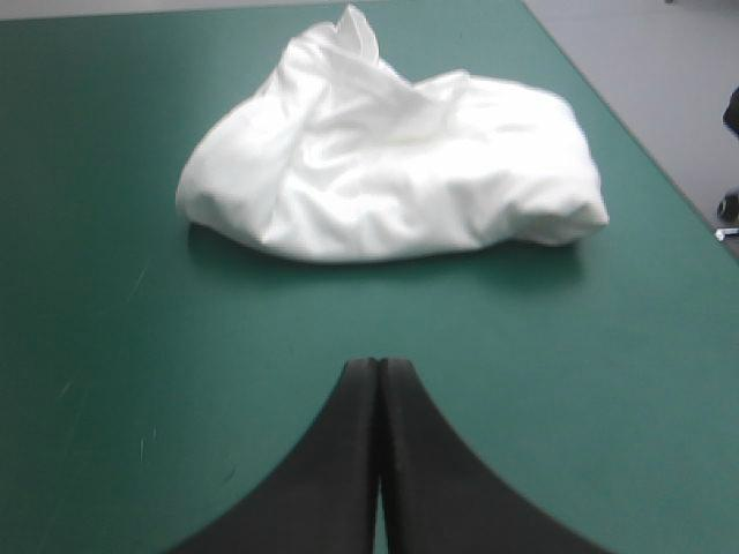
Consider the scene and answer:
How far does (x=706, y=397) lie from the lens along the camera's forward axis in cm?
29.7

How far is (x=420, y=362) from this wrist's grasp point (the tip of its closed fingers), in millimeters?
193

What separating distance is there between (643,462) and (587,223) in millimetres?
139

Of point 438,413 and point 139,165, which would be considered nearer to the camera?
point 438,413

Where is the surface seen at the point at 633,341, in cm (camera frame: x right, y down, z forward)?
(14.8, 5.1, 32.2)

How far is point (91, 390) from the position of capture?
301 millimetres

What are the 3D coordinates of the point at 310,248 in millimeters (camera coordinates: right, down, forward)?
(-36, -1, 350)

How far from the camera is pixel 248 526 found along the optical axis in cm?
6.4

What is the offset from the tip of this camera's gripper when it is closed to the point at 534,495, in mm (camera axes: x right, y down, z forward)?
(74, 80, 140)

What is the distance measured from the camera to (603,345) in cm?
31.9

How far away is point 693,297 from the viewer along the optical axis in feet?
1.127

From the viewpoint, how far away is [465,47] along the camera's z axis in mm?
565

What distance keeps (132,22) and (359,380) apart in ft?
2.046

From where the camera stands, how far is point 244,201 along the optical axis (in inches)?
13.46

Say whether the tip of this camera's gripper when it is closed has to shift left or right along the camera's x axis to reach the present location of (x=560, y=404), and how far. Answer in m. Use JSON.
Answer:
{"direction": "right", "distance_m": 0.097}

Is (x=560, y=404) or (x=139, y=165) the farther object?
(x=139, y=165)

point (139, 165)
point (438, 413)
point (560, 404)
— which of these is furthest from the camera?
point (139, 165)

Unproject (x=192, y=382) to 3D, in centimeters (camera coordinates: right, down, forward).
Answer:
(-9.3, 7.0, 30.3)

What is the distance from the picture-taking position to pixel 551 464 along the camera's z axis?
0.272 metres

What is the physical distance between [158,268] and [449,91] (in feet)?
0.811

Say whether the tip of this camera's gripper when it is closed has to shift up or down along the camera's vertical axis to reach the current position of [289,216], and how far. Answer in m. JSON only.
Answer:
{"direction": "up", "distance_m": 0.053}

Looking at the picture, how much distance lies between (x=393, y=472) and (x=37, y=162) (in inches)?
17.66

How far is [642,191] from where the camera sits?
412mm

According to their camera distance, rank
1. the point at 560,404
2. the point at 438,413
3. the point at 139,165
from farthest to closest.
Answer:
1. the point at 139,165
2. the point at 560,404
3. the point at 438,413

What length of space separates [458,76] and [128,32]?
36.1 centimetres

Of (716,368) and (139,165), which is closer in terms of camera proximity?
(716,368)

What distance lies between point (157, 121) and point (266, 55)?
0.137 m
